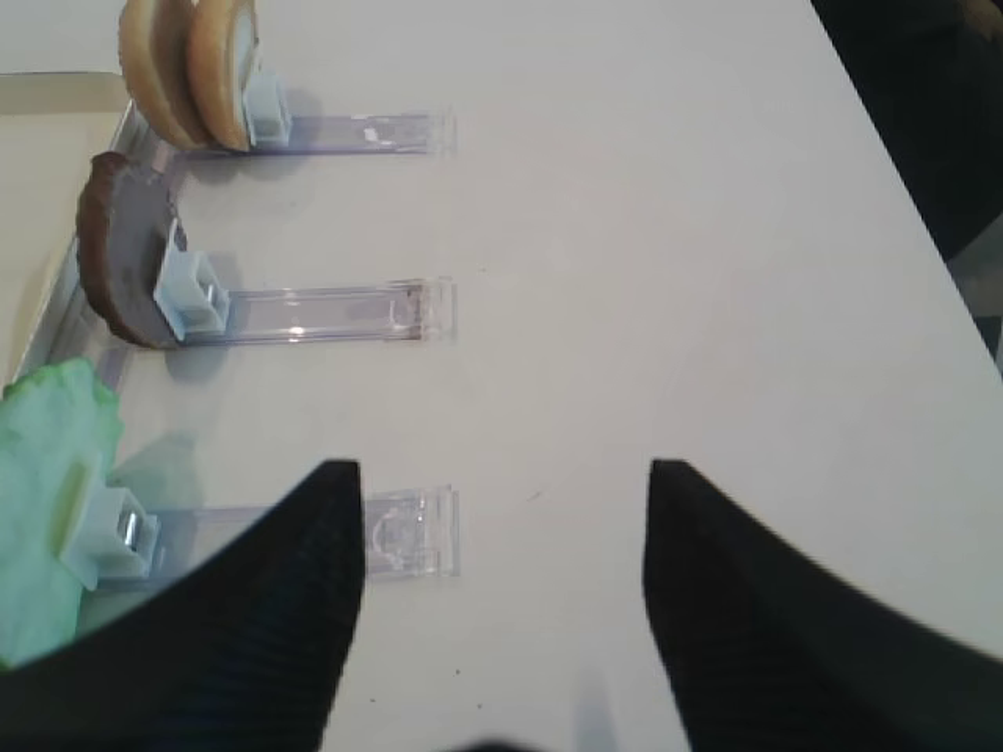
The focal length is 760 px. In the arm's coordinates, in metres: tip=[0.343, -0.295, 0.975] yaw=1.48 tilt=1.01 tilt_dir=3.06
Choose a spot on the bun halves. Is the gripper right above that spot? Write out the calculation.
Bun halves: pixel (193, 68)
Spot straight below the gripper: (510, 743)
Offset right in the image ≈ -0.169 m
Offset up in the image ≈ 0.318 m
Image right, in the arm's axes = (cos(yaw), sin(yaw)) = (cos(1.48), sin(1.48)) = (0.091, 0.996)
Image up, in the arm's axes = (-sin(yaw), cos(yaw)) = (-0.996, 0.091)
Move = offset right × image right + offset up × image up = -0.169 × (0.091, 0.996) + 0.318 × (-0.996, 0.091) = (-0.332, -0.139) m
New position = tip + move = (0.343, -0.295) + (-0.332, -0.139) = (0.011, -0.434) m
Distance to move = √((-0.332)² + (-0.139)²) = 0.360 m
Lined up (within 0.02 m)? 0.360 ≥ 0.02, so no
